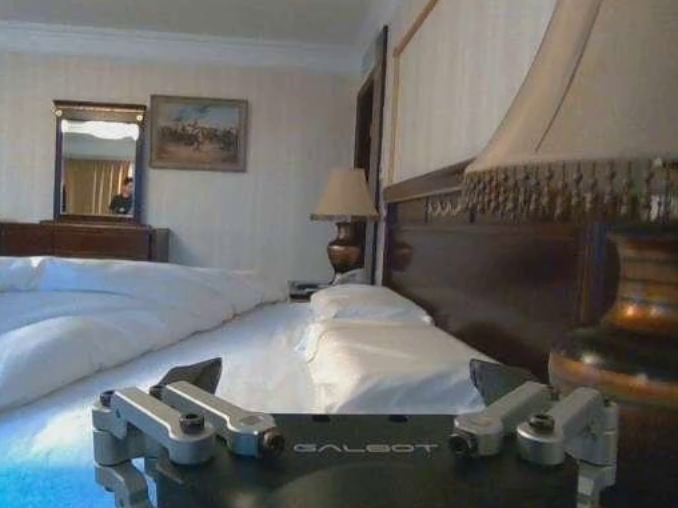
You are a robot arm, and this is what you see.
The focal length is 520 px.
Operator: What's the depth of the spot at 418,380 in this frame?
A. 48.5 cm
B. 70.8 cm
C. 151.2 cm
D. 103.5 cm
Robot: D
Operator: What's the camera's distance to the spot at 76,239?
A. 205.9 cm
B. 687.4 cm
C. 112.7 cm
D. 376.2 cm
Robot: D
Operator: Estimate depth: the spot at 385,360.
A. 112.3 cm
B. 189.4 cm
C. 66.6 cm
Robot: A
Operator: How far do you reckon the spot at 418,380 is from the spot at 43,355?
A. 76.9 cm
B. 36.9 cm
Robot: A
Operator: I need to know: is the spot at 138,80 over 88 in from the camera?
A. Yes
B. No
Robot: A
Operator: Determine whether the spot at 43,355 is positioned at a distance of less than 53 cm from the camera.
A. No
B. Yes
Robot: A
